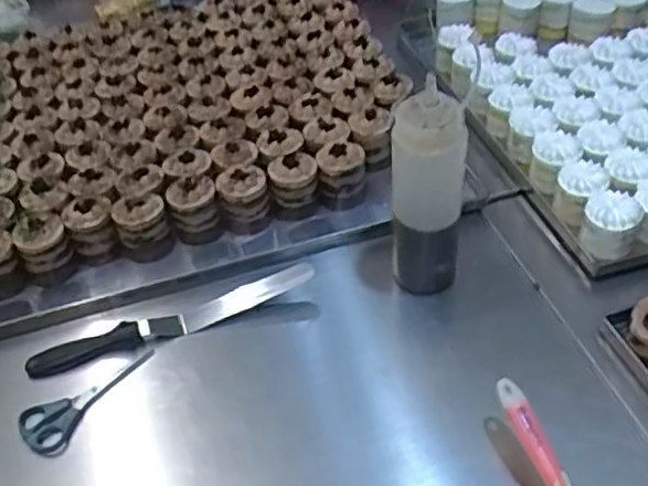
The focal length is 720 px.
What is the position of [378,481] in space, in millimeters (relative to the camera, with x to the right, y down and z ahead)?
(48, 213, 639)

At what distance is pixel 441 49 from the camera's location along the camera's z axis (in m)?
1.022

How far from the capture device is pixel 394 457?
655mm

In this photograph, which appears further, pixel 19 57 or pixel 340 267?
pixel 19 57

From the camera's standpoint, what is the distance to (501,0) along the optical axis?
1.119 m

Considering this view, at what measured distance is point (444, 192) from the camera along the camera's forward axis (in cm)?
71.6

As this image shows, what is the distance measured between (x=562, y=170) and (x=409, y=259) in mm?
200

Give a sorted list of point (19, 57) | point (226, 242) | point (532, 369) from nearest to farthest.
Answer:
point (532, 369) < point (226, 242) < point (19, 57)

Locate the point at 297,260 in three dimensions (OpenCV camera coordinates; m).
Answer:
(-0.031, 0.020, 0.837)

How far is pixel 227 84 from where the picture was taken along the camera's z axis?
102.0cm

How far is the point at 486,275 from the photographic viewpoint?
0.798 m

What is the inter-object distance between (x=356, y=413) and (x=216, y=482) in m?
0.146

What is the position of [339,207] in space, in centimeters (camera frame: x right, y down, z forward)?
(1.9, -4.4, 89.3)

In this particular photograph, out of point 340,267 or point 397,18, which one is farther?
point 397,18

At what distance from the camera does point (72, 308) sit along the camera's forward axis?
795mm

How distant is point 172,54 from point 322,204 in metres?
0.412

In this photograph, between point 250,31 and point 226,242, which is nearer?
point 226,242

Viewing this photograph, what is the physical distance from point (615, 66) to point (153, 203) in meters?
0.615

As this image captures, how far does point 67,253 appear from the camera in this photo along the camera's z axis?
2.734 feet

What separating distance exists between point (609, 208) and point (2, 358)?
2.189 feet

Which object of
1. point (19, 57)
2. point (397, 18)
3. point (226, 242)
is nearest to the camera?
point (226, 242)

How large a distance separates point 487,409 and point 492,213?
285 millimetres

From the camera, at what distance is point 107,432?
2.283 feet
